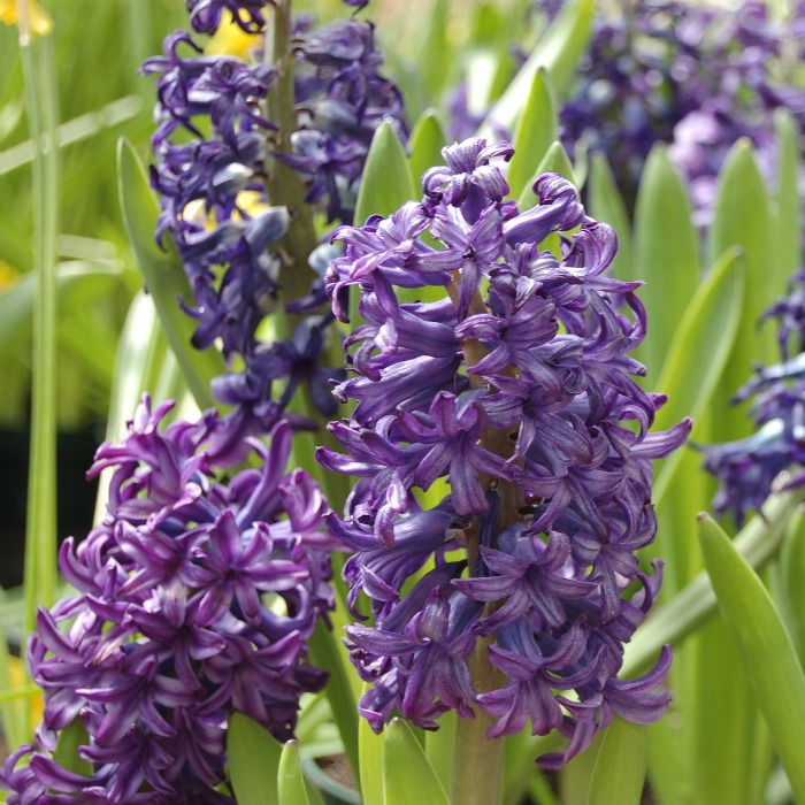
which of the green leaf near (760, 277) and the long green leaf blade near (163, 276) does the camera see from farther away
The green leaf is more distant.
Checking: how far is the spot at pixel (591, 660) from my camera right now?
About 343 mm.
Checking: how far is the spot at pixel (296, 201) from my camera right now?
Somewhere near 433 mm.
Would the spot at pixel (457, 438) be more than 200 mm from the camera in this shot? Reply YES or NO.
YES
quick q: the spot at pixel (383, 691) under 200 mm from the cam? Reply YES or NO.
NO
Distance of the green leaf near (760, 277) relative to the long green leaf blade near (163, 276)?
About 211 mm apart.
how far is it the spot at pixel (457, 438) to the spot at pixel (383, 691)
Close to 60 mm.
